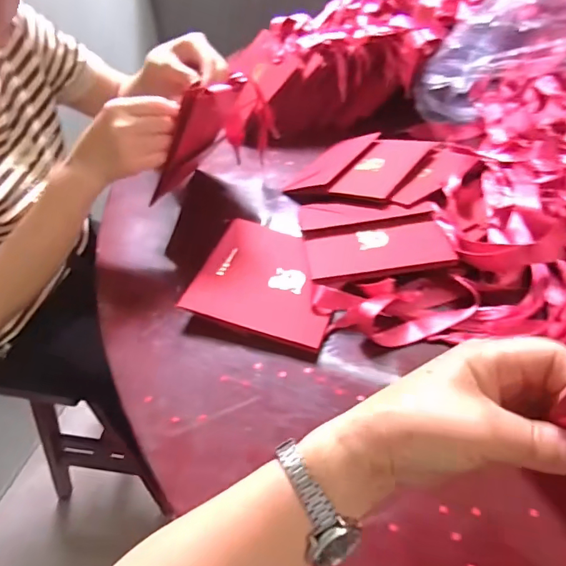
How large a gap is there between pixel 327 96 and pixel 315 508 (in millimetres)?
584

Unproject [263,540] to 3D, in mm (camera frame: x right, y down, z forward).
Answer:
(-10, 130, 238)

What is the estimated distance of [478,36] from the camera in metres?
0.63

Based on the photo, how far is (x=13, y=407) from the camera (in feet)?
3.56

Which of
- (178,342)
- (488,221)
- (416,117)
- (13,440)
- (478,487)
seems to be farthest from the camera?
(13,440)

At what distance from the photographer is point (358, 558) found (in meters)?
0.32

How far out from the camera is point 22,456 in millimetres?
1181

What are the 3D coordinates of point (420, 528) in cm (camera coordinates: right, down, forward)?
(9.5, 17.0, 33.3)

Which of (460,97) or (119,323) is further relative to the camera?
(460,97)

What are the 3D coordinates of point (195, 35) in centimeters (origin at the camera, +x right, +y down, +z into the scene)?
(-9.8, -27.5, 52.9)

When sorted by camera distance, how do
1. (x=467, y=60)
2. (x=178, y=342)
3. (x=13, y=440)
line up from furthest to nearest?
(x=13, y=440) → (x=467, y=60) → (x=178, y=342)

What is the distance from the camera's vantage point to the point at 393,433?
0.23 m

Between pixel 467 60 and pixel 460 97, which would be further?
pixel 460 97

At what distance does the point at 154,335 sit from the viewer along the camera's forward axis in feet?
1.48

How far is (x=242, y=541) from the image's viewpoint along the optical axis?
0.23 meters

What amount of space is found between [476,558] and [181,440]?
22.5 centimetres

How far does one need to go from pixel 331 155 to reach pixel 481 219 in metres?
0.22

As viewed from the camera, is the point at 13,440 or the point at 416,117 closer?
the point at 416,117

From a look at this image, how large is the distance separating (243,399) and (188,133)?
10.87 inches

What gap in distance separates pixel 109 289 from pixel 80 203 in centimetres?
10.2

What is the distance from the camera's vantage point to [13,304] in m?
0.55

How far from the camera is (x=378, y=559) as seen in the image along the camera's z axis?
321 mm

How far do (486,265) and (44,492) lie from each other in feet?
3.77
